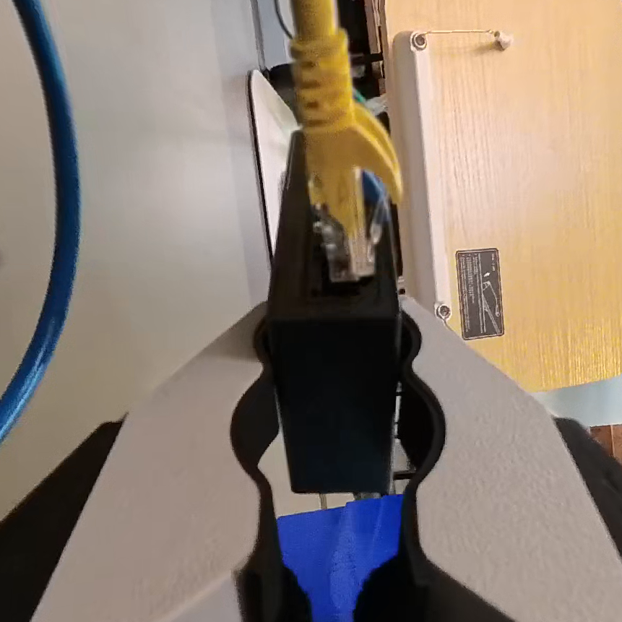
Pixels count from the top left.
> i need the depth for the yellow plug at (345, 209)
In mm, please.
100 mm.
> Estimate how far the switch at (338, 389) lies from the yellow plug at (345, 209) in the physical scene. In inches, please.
1.4 in.
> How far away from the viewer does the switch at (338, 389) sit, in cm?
11.4 cm.
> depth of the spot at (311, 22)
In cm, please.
8.4 cm.
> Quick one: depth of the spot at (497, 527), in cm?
7.2 cm.
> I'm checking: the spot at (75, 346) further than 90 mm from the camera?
Yes.
